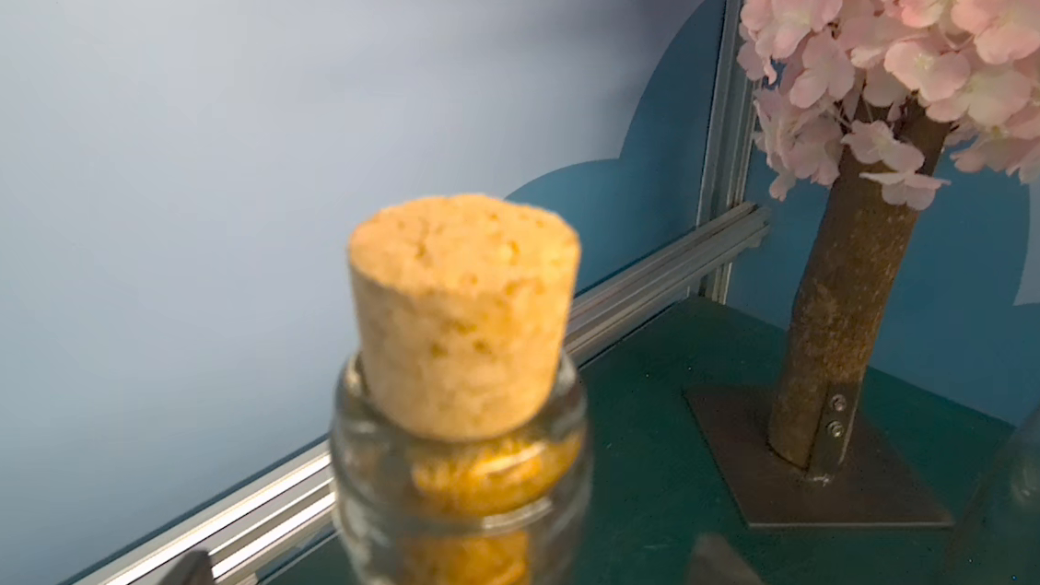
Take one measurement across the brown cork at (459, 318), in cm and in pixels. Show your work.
Real size ≈ 1.9 cm
Edges: (359, 324), (568, 312)
Size in pixels = √((568 − 359)² + (324 − 312)²) = 209 px
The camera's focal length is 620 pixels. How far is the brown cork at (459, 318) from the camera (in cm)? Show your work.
Depth = focal length × real size / size in pixels = 620 × 1.9 / 209 = 5.6 cm
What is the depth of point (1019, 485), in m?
0.252
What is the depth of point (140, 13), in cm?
28.4
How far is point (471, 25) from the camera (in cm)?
41.2
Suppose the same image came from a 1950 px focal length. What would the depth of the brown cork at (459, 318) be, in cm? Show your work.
Depth = focal length × real size / size in pixels = 1950 × 1.9 / 209 = 17.7 cm
